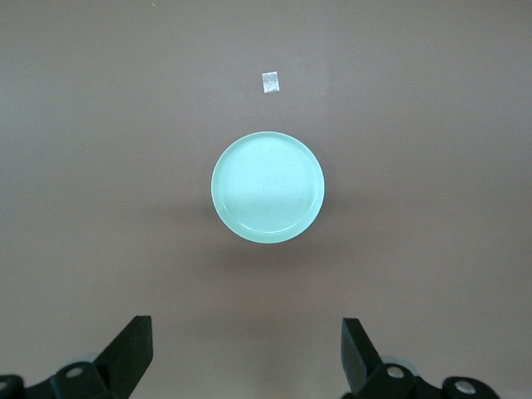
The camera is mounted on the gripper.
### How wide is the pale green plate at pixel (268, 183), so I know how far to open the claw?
18.4 cm

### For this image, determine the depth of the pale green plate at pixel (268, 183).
54.0 cm

